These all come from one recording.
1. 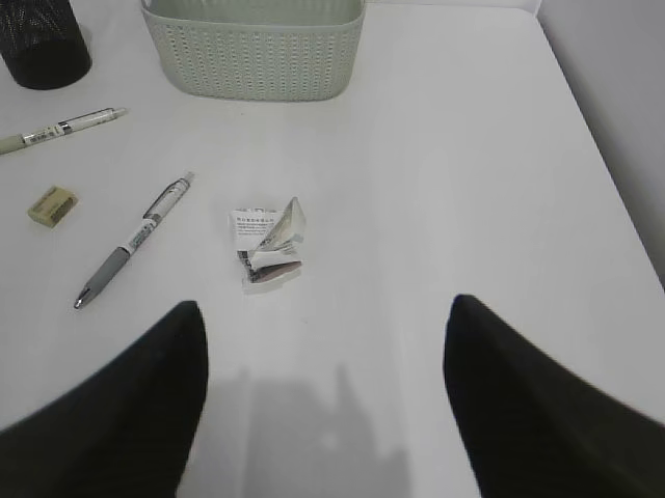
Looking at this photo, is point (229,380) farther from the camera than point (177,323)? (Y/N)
Y
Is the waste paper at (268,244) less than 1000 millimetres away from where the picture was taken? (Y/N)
Y
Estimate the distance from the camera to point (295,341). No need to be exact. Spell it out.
three hundred sixty-two millimetres
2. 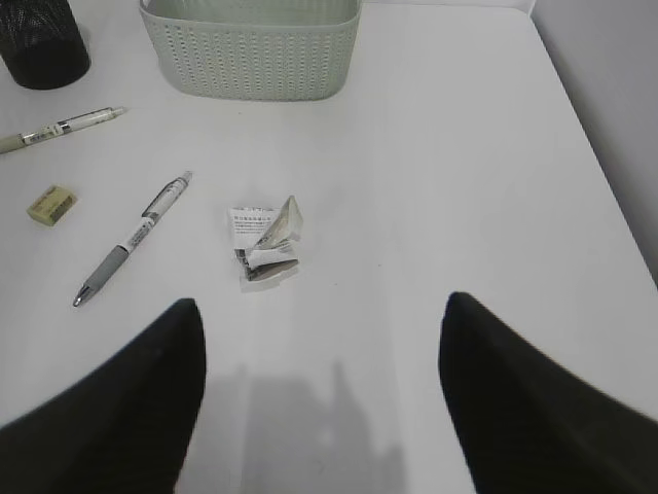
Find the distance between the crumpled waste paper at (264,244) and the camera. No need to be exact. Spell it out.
three hundred ninety-one millimetres
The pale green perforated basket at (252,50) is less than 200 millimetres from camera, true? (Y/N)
N
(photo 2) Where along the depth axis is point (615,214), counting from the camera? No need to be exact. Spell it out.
four hundred forty-six millimetres
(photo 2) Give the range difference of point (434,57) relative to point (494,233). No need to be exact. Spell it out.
one hundred fifty-one millimetres
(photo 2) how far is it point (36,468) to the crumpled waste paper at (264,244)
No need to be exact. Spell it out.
three hundred thirty-two millimetres
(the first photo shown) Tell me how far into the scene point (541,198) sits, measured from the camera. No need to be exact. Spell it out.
four hundred fifty-four millimetres
